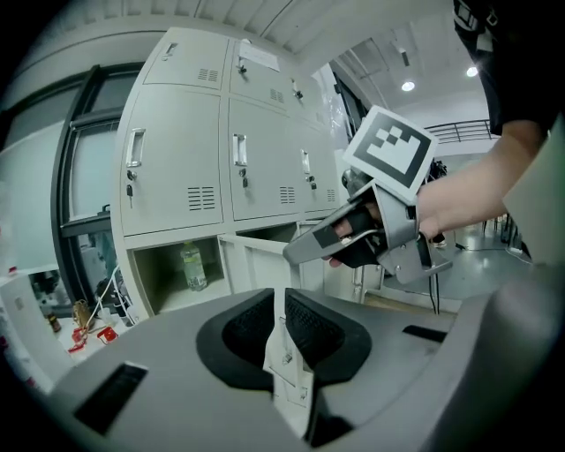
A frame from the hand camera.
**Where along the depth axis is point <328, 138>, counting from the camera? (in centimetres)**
68.6 centimetres

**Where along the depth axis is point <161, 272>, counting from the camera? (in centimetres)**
53.0 centimetres

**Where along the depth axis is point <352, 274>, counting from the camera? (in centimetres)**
46.4 centimetres

